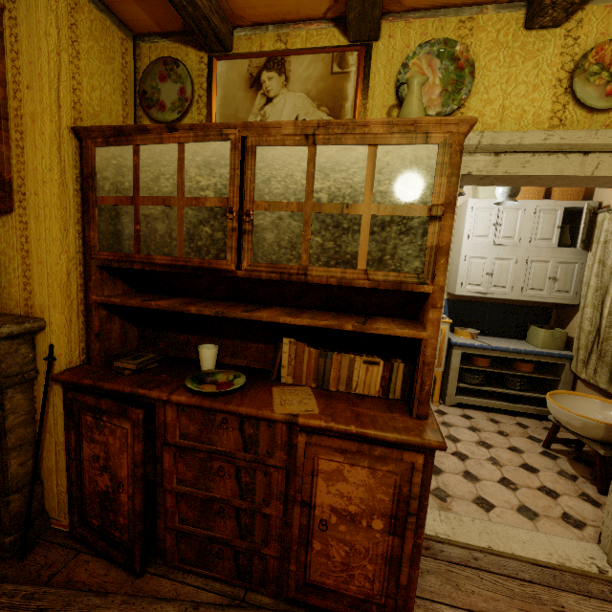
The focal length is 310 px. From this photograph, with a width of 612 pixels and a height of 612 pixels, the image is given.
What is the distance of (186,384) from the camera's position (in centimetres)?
147

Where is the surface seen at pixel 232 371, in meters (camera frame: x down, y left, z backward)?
(0.36, 0.40, -1.69)

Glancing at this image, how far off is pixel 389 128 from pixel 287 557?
6.42ft

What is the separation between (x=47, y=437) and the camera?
1697 mm

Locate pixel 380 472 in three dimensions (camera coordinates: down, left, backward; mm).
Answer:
(704, -313, -1291)

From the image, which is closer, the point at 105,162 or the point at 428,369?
the point at 428,369

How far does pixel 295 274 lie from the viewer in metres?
1.40

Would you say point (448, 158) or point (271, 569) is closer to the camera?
point (448, 158)

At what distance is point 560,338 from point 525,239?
3.91 feet

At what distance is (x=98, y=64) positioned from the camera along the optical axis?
1.65 meters

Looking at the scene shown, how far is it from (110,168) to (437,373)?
368cm

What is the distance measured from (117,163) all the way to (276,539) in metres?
1.97

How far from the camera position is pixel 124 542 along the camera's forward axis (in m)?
1.55

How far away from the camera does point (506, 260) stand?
353 cm

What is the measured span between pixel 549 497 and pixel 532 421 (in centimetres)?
143

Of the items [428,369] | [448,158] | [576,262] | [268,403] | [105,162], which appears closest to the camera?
[448,158]

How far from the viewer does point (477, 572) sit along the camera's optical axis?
1679 mm

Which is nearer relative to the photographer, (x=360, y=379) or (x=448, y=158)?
(x=448, y=158)

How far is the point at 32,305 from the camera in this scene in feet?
5.27

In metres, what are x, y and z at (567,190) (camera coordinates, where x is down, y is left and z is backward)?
(-1.29, -2.92, -3.41)

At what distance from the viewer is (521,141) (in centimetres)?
148

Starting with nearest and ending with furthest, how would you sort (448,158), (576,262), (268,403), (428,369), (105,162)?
(448,158) → (428,369) → (268,403) → (105,162) → (576,262)

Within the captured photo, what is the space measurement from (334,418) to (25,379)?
1.62 metres
